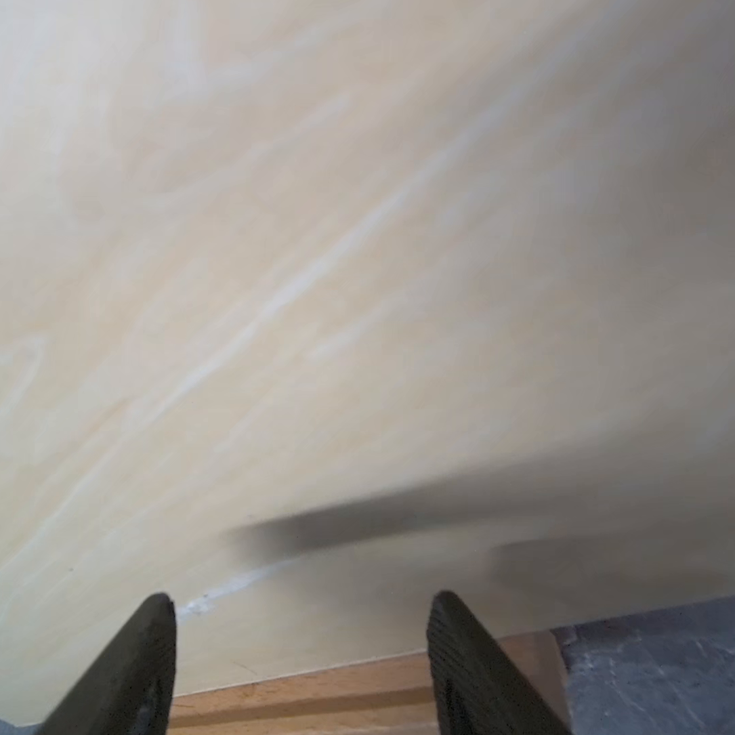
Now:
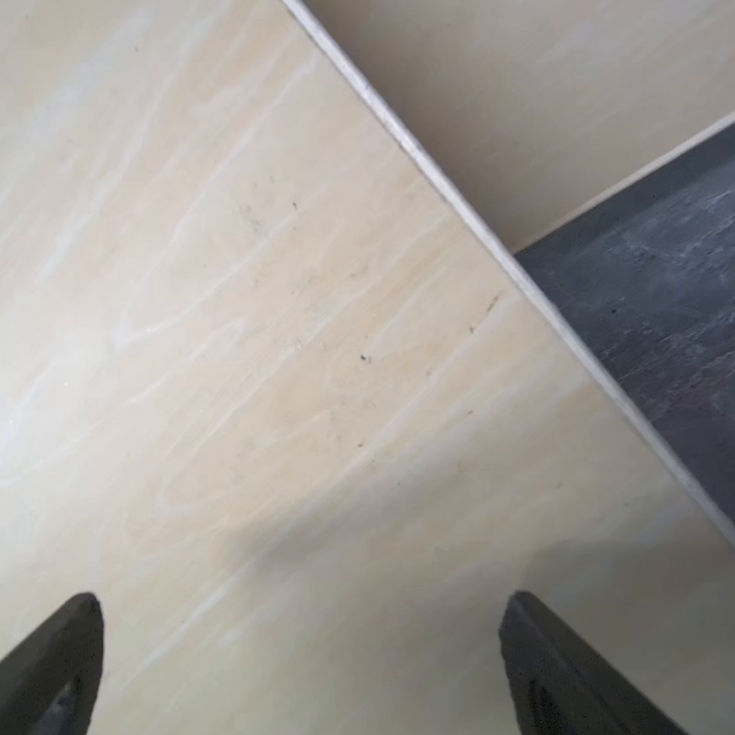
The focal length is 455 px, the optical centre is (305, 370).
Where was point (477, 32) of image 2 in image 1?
out of view
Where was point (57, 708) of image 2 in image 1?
on the gripper
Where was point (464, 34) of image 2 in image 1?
out of view
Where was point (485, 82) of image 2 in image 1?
out of view
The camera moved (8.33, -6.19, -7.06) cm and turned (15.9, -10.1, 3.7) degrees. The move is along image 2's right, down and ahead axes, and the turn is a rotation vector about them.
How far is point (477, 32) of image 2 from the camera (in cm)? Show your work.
Match in image 1: out of view, so can't triangulate
Depth ≈ 16.7 cm
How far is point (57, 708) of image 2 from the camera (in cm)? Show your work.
Match in image 1: it moves with the camera, so can't triangulate
Depth ≈ 8.3 cm
